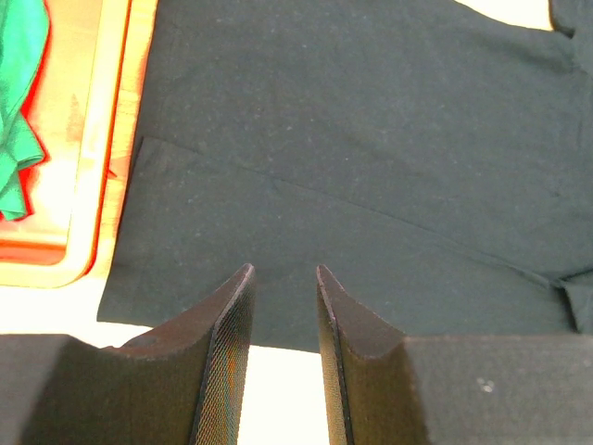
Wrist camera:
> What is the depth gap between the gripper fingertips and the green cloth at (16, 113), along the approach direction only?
13.6 cm
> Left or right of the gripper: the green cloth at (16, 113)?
Left
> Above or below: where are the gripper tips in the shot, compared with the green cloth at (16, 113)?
Below
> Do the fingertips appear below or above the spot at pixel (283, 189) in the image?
Below
